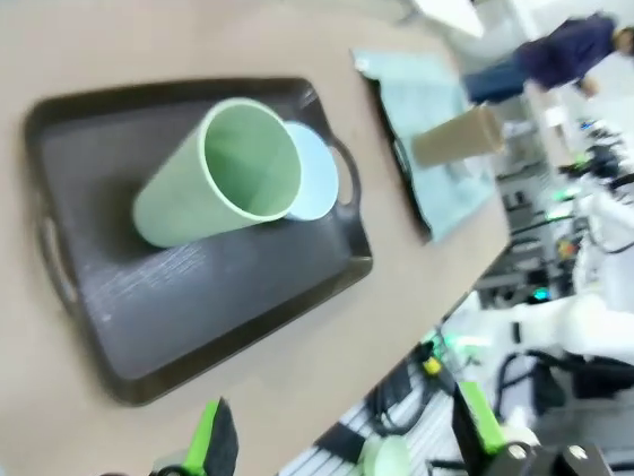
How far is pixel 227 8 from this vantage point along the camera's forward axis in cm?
49.7

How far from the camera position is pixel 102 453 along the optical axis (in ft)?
0.958

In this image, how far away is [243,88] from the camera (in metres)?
0.473

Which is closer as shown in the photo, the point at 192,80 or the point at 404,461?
the point at 192,80

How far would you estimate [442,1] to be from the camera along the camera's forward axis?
1.161 meters

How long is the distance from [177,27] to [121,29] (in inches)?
3.02

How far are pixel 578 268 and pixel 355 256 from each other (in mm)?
2177

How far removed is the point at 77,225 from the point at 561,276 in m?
2.488

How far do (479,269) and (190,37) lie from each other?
0.750m

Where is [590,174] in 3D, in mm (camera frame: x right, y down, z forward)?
(719, -173, 908)

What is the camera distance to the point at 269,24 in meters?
0.549

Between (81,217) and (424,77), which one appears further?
(424,77)

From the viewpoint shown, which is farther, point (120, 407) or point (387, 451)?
point (387, 451)

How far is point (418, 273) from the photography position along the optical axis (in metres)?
0.691

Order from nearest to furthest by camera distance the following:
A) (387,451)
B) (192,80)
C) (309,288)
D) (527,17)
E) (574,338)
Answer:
(192,80) < (309,288) < (387,451) < (574,338) < (527,17)

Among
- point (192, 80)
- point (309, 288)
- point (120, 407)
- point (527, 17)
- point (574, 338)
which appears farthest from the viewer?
point (527, 17)

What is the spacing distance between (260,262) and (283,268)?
34mm

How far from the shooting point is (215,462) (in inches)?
3.94

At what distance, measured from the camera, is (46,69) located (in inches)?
12.50

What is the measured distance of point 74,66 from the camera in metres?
0.339

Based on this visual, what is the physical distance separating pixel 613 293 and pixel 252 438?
2.452 metres

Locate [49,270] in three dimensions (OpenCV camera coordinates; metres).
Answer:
(-0.208, 0.024, 0.271)

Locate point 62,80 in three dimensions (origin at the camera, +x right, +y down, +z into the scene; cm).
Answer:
(-24.8, -15.7, 32.9)
